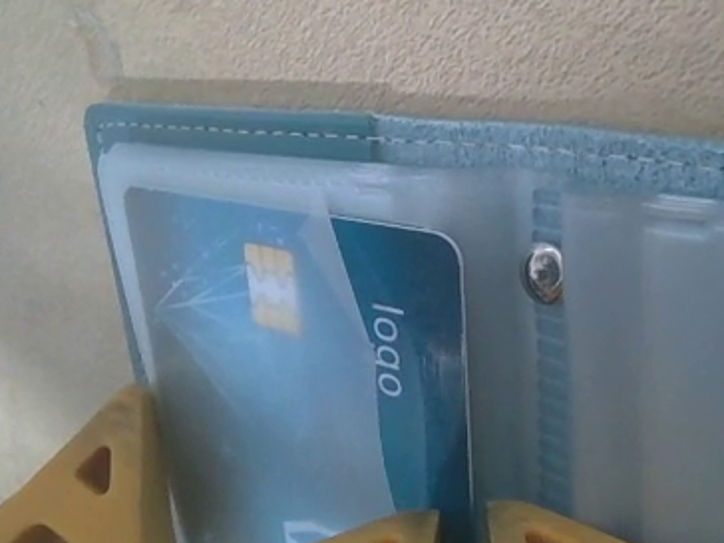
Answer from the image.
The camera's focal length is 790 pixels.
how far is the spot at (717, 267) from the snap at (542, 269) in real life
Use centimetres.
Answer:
about 1.8 cm
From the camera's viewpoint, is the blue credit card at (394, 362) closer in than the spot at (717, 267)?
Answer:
no
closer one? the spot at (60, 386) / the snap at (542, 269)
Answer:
the snap at (542, 269)
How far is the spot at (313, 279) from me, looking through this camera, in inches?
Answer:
about 3.7 in
